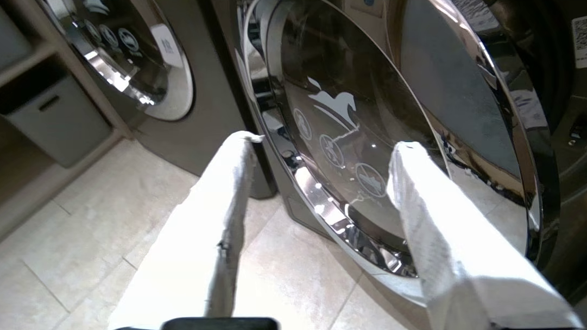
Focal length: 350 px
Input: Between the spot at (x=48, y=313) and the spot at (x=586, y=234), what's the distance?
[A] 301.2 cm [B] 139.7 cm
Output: [B]
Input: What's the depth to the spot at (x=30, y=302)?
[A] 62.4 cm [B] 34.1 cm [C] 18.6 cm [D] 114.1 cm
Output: [D]
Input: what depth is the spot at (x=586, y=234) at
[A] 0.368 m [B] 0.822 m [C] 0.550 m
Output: [C]
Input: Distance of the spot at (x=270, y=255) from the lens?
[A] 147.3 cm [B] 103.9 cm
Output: [B]
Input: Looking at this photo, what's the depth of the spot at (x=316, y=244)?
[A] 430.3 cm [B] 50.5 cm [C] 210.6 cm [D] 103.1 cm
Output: [D]
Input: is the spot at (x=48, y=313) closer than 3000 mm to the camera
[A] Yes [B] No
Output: [A]
